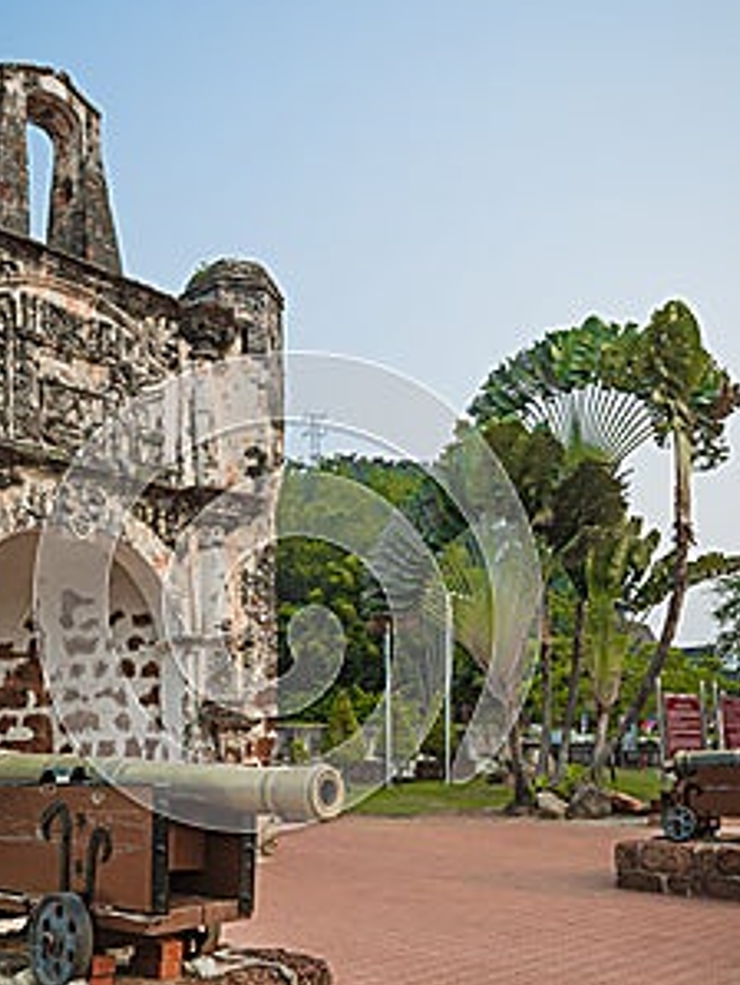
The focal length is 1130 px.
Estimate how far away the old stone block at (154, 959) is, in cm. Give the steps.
Edge pixels: (131, 958), (184, 958)
Real span ≈ 19.5 cm
Span in pixels = 184 − 131 = 53 px
Depth = focal length × real span / span in pixels = 1130 × 19.5 / 53 = 415.8 cm
